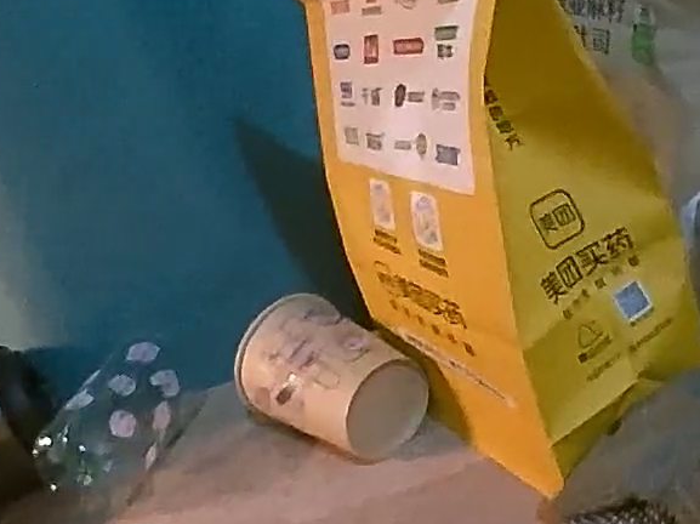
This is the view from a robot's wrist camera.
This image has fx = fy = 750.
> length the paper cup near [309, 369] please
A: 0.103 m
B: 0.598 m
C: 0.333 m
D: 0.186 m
A: 0.103 m
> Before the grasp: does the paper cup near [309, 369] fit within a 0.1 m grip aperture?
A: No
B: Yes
B: Yes
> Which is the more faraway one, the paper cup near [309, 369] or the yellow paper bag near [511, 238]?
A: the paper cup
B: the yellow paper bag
A: the paper cup
